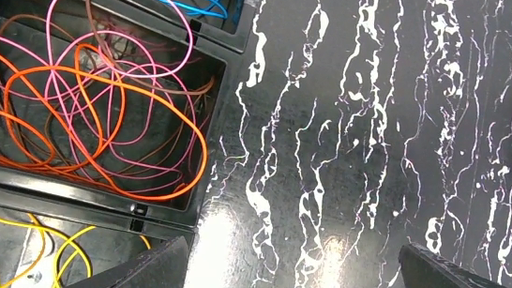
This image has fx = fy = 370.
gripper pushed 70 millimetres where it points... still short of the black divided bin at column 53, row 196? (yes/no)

No

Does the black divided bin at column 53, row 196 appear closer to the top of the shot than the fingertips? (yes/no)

Yes

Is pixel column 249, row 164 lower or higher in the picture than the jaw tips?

Higher

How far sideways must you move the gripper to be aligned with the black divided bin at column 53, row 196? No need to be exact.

Left 132 millimetres

